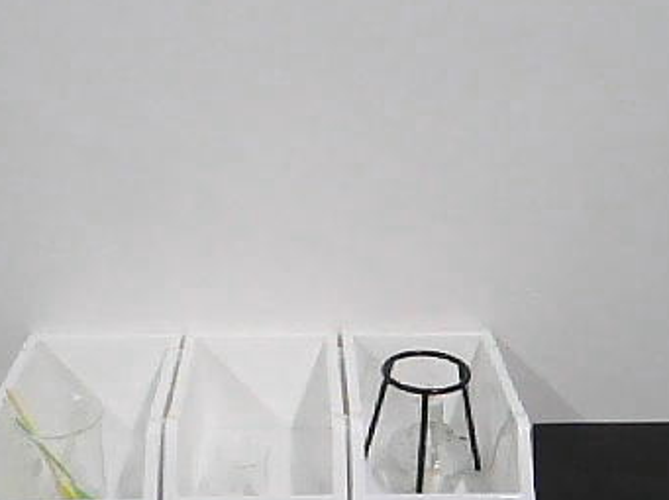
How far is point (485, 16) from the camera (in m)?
0.87
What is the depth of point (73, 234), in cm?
93.7
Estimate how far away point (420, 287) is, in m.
0.97
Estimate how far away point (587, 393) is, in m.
1.02
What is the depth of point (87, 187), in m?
0.92
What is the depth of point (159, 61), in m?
0.88
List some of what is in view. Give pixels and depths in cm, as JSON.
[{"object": "small clear glass beaker", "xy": [242, 479], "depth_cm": 92.2}, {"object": "clear glass flask", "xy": [448, 461], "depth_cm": 91.7}, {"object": "yellow green stirring rod", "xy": [71, 489], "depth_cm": 89.9}, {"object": "black wire tripod stand", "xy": [387, 369], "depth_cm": 98.8}]
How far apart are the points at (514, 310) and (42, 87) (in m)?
0.51
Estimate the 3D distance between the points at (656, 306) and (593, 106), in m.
0.22
